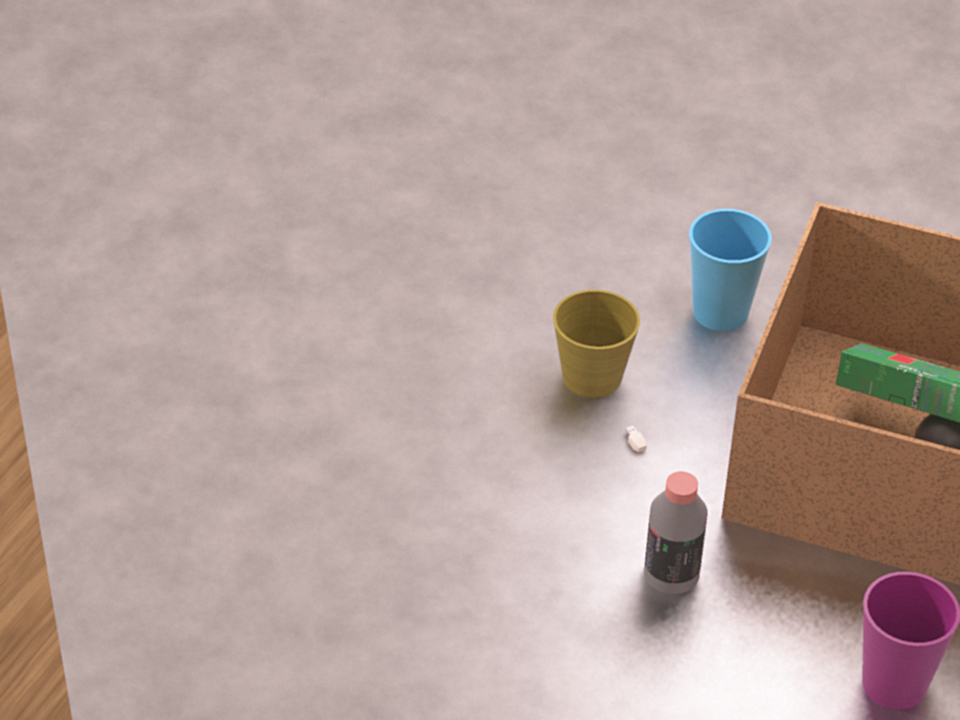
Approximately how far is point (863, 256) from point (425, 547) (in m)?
0.549

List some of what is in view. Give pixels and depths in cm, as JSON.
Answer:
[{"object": "bottle", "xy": [676, 535], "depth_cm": 215.3}, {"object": "plug", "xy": [636, 439], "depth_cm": 234.3}]

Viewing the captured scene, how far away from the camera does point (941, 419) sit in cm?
229.5

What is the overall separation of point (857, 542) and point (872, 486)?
0.081 m

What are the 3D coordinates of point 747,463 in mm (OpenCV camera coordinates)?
(255, 99, 2218)

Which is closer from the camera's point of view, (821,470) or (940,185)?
(821,470)

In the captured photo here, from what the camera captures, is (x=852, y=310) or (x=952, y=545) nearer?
(x=952, y=545)

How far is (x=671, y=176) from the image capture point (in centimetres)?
265.9

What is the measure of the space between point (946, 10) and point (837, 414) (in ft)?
2.457

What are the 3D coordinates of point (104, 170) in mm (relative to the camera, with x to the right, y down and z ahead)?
(-428, -216, 2647)

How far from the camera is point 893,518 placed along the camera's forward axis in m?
2.198

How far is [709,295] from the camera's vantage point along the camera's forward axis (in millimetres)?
2438

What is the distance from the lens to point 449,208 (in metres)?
2.611

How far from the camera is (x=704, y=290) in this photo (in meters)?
2.438

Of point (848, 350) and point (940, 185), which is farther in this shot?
point (940, 185)

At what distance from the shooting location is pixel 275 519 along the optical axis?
2.268 m

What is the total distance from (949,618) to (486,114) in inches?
36.73

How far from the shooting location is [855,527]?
222.4cm
